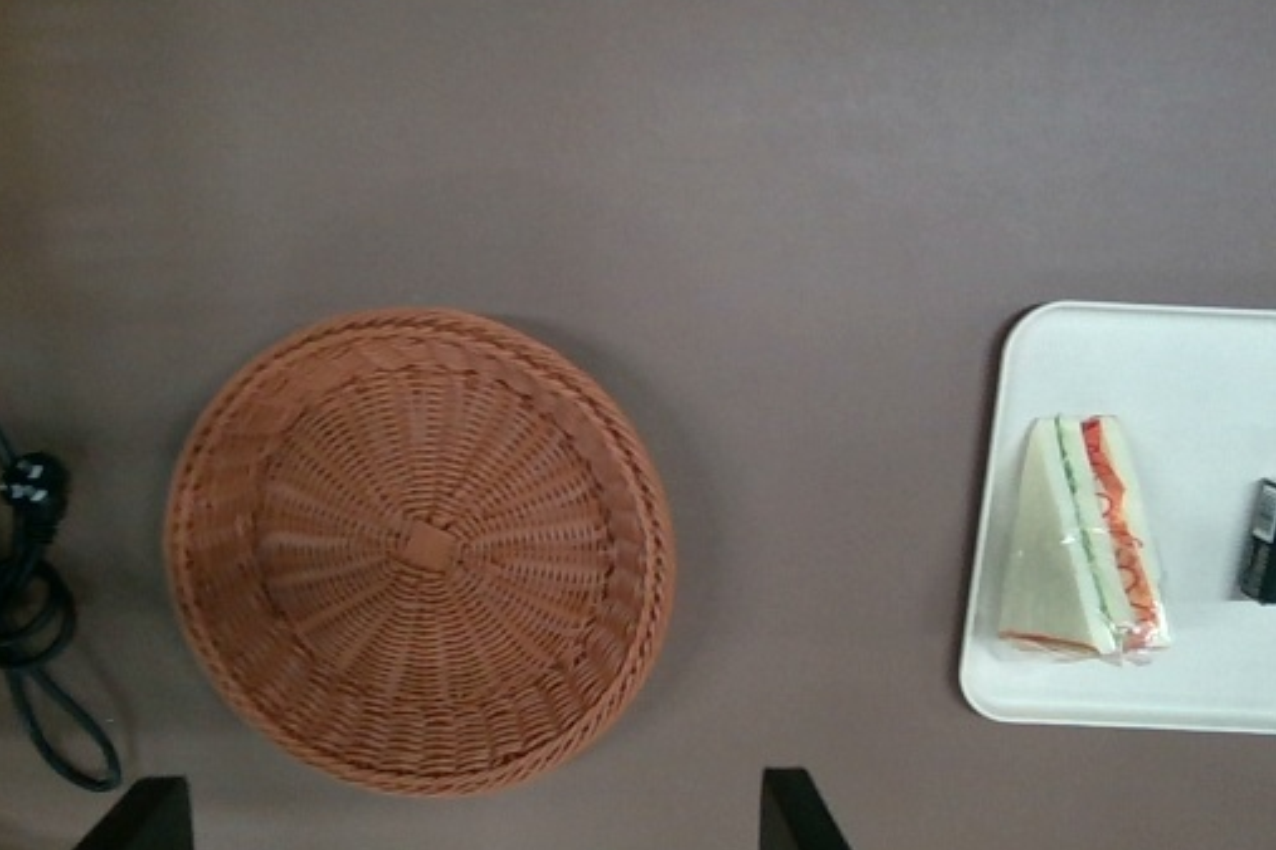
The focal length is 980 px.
Prompt: With only a small cloth at hand, which would be easier to cover completely, the basket near <421, 539> or the sandwich near <1080, 594>?
A. the sandwich
B. the basket
Response: A

Prompt: Starting at the middle of the photo, does the path to the basket near <421, 539> head towards or away from the left border?
A. towards
B. away from
Response: A

Prompt: Would the gripper need to open wider for the basket near <421, 539> than for the sandwich near <1080, 594>?
A. no
B. yes
Response: B

Prompt: Starting at the middle of the photo, does the path to the basket near <421, 539> head towards or away from the left border?
A. away from
B. towards
Response: B

